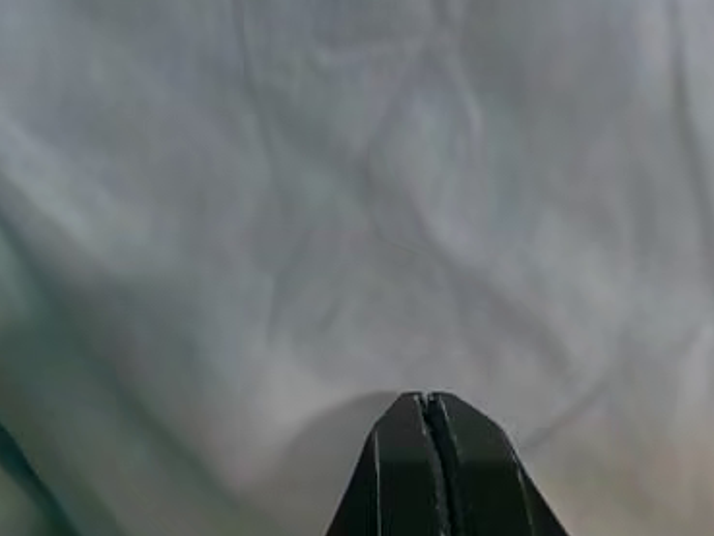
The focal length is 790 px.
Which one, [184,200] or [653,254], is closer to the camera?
[653,254]

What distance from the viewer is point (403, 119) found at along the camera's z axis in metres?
0.123

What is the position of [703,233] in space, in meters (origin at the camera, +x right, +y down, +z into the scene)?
(0.044, -0.004, 0.099)

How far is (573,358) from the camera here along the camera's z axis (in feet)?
0.356

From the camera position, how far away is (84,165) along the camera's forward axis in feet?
0.580

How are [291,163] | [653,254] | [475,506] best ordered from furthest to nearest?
[291,163] > [653,254] > [475,506]

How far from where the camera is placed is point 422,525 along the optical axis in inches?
2.87

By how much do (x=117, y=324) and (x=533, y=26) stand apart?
100mm

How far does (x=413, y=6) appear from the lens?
120mm

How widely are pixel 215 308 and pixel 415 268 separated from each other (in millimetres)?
40

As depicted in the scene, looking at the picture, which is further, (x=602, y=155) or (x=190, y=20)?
(x=190, y=20)

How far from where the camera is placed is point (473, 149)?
0.116 meters

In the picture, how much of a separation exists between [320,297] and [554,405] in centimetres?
4.4

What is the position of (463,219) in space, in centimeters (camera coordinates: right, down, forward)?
(1.6, -0.7, 11.8)

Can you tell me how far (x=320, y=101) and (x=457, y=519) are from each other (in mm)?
80

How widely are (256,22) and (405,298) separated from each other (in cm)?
5.6

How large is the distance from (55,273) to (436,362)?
0.336 feet

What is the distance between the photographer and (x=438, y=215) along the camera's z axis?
0.395 ft

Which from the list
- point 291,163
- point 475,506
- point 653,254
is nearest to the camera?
point 475,506

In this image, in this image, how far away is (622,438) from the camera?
0.345 ft

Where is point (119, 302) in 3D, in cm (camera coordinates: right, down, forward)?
(-4.8, 0.7, 15.9)

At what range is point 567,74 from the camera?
10.7cm

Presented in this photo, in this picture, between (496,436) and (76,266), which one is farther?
(76,266)
